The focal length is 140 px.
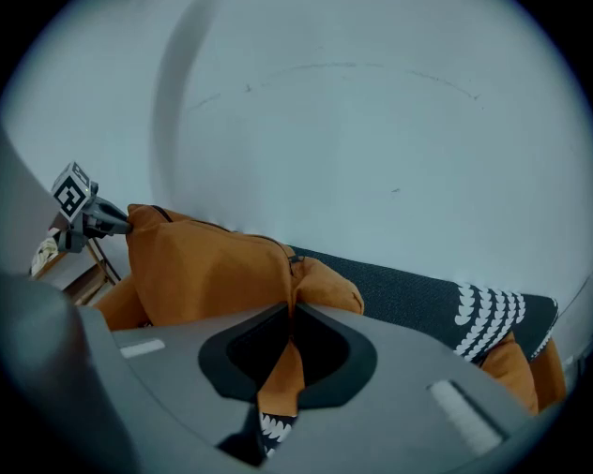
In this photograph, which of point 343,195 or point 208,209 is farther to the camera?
point 208,209

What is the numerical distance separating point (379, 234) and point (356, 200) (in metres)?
0.067

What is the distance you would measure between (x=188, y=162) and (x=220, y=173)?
0.419 ft

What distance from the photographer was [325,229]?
24.0 centimetres

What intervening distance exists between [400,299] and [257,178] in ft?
1.041

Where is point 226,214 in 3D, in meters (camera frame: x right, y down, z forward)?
(-0.164, -0.052, 0.312)

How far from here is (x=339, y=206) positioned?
21.1 cm

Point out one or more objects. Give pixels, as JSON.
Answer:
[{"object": "cushion", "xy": [201, 268]}]

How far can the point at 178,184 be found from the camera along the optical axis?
0.335 metres

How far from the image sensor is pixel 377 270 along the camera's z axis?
21.8 cm

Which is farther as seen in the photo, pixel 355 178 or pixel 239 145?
pixel 239 145

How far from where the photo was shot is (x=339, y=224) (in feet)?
0.738

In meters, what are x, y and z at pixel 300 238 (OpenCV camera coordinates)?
(0.008, 0.003, 0.267)

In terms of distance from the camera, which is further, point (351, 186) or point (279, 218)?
point (279, 218)

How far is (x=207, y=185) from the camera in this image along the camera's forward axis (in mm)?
294

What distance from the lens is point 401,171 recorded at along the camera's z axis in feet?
0.502

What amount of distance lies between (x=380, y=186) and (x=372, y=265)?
129 millimetres

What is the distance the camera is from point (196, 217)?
1.224ft
